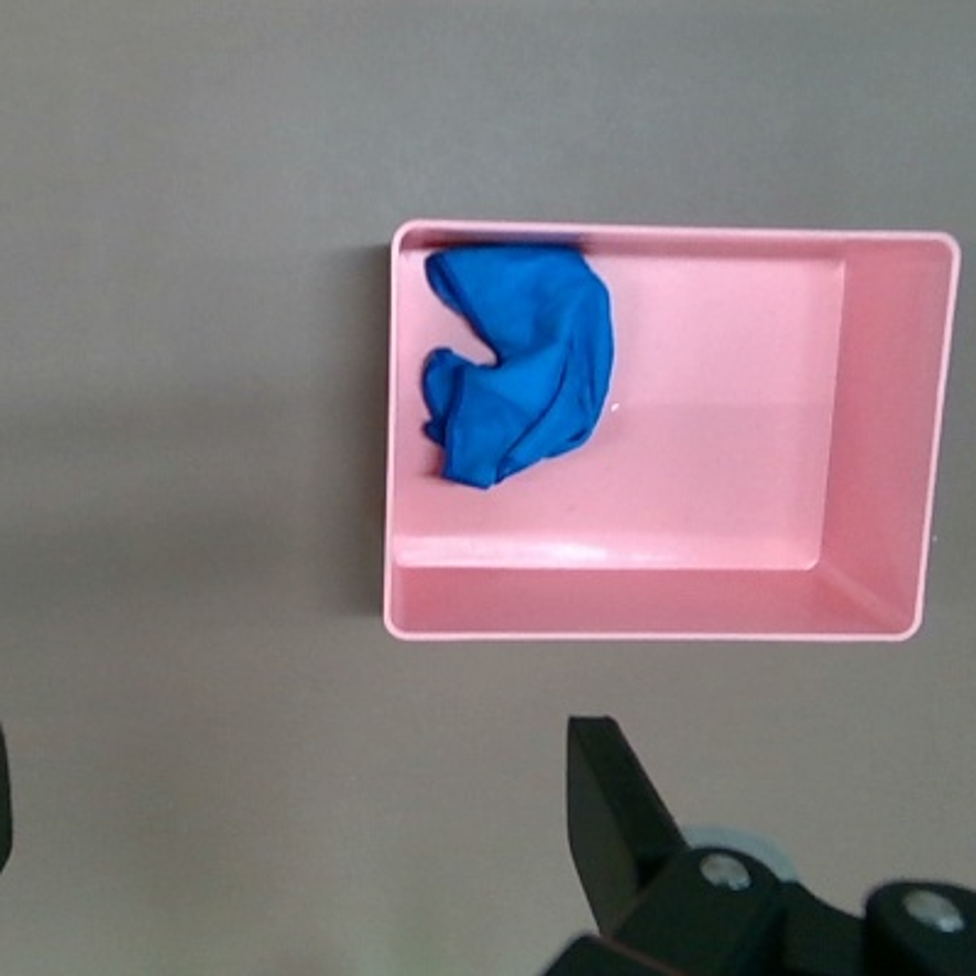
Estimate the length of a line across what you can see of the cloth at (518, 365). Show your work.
Real size: about 11.9 cm
Edge pixels: (426, 365), (612, 365)
Size in the image = 612 - 426 = 186 px
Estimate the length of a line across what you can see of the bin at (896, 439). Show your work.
Real size: about 33.2 cm
Edge pixels: (388, 429), (938, 443)
Size in the image = sqrt((938 - 388)^2 + (443 - 429)^2) = 550 px
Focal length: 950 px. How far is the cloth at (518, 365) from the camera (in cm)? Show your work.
Distance = focal length * real size / size in the image = 950 * 11.9 / 186 = 60.8 cm
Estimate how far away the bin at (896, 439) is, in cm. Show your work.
Distance = focal length * real size / size in the image = 950 * 33.2 / 550 = 57.3 cm
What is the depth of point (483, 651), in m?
0.664
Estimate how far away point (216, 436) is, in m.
0.638
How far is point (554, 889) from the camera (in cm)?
69.3
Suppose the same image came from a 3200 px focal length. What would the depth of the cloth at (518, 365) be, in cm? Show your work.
Distance = focal length * real size / size in the image = 3200 * 11.9 / 186 = 204.7 cm
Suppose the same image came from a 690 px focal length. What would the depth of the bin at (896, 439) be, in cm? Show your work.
Distance = focal length * real size / size in the image = 690 * 33.2 / 550 = 41.7 cm
